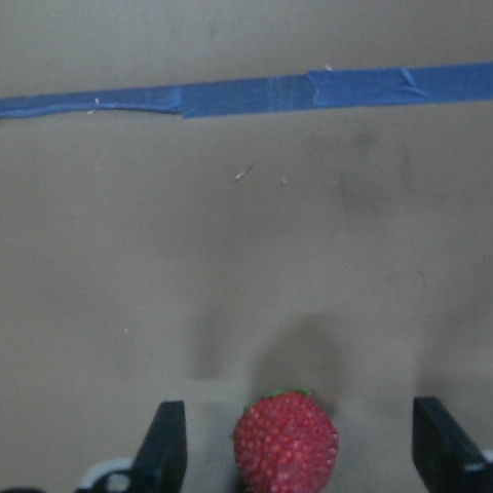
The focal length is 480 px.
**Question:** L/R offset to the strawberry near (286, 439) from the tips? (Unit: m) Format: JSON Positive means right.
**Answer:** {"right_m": -0.005}

